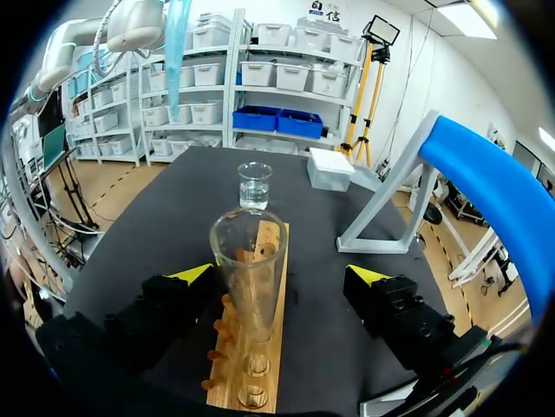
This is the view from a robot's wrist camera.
Which of these is closer to the viewer: the tip box at x=329, y=168 or the point at x=225, y=354? Reply in plain English.

Closer: the point at x=225, y=354

How far off is the point at x=303, y=102 from whoever took this picture, in inches? Reply in plain English.

I'd estimate 76.6 in.

Which is the closer of the two, the point at x=351, y=311 or the point at x=200, y=203? Reply in plain English.

The point at x=351, y=311 is closer to the camera.

The point at x=162, y=220 nearer to the lens than the point at x=173, y=173? Answer yes or no.

yes

Estimate how far the point at x=236, y=119 lies from the tip box at x=329, y=168 in the physical scene. Report lengths in inches. Reply in plain English.

roughly 56.4 in

How long would a straight line from the point at x=303, y=102 to the point at x=225, y=354 be, in inches? Reply in plain English.

Best guess: 89.7 in.

does the camera sit more than 47 in from the point at x=236, y=119
Answer yes or no.

yes

